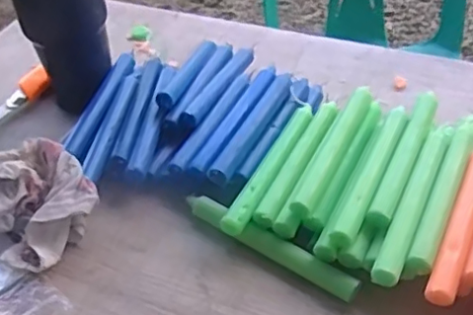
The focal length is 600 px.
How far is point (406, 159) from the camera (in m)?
0.49
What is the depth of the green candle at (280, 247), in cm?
49.8
